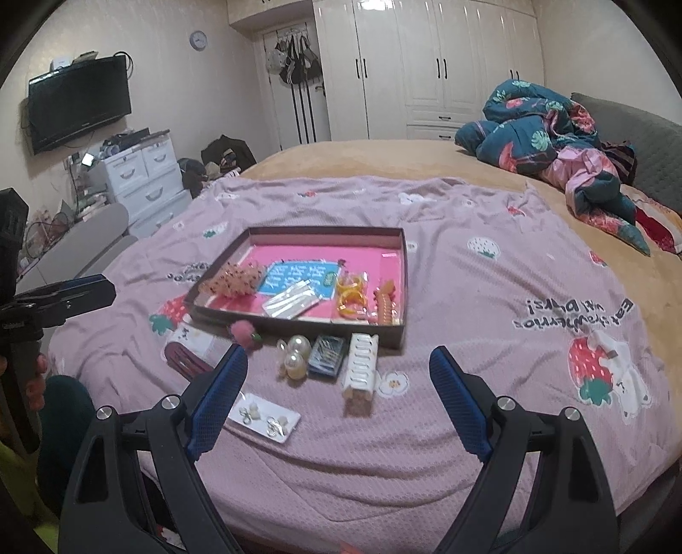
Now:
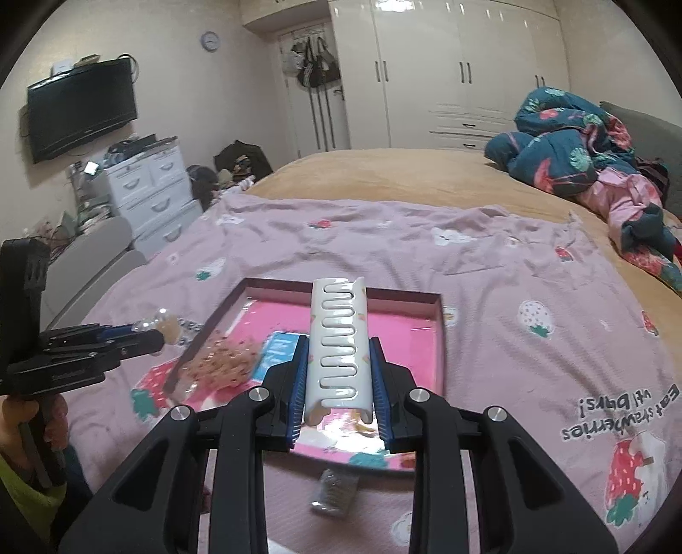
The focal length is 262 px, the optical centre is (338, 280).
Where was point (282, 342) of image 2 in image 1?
[281, 268]
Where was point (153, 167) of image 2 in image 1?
[147, 158]
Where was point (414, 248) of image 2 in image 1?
[384, 206]
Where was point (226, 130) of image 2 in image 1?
[212, 126]
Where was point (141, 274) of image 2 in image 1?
[149, 241]
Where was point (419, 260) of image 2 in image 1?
[387, 213]
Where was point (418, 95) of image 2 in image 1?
[396, 90]
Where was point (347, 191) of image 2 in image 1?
[328, 172]
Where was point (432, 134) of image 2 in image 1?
[409, 127]
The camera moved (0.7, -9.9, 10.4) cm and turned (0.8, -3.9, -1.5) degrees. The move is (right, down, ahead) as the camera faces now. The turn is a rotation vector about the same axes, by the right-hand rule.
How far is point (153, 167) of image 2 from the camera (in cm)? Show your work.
Same point in image 1: (147, 158)
Lens distortion: too large to triangulate
Depth by eye ≈ 110.1 cm
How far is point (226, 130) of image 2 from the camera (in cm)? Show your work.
Same point in image 1: (212, 126)
Lens distortion: too large to triangulate
Depth by eye ≈ 202.9 cm
